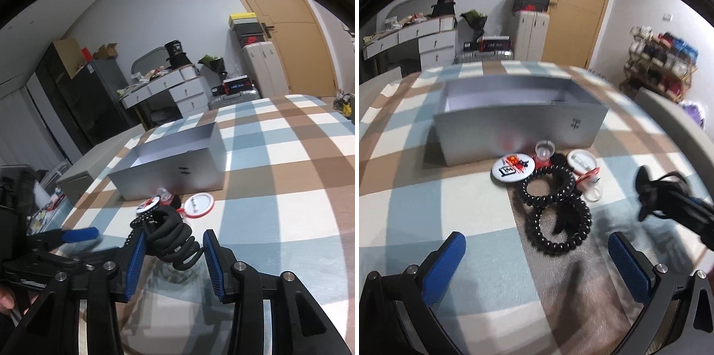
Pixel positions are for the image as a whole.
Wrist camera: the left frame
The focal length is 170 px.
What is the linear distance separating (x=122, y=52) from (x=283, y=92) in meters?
2.06

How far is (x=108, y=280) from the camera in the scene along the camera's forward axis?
0.06m

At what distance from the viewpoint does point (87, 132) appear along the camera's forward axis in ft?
7.56

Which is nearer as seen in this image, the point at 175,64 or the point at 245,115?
the point at 245,115

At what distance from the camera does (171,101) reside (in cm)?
206.2

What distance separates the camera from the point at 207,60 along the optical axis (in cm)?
143.6

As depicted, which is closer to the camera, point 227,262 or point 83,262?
point 227,262

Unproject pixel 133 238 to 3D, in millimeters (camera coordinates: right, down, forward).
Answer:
(-28, 38, 97)

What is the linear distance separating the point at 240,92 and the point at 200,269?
4.630ft

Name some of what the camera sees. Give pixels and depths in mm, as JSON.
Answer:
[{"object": "checked cloth", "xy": [294, 177], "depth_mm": 174}, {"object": "white dresser", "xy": [171, 87], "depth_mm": 1568}]

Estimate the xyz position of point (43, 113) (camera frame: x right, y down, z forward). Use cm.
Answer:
(-249.4, -126.6, 224.8)

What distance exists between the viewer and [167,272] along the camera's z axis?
0.15 meters

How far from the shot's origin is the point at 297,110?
0.32m

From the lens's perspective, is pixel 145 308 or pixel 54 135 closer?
pixel 145 308

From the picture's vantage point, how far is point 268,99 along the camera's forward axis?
47.3 cm

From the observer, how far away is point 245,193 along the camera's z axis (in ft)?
0.63

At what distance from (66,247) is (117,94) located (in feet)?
6.79

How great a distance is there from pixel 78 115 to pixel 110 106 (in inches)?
28.10
